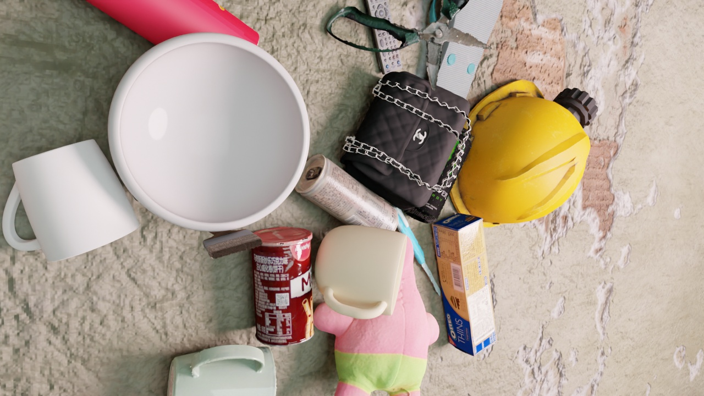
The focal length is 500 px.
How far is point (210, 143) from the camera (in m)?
0.44
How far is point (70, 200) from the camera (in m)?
0.41
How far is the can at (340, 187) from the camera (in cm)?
62.3
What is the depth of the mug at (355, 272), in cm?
58.9
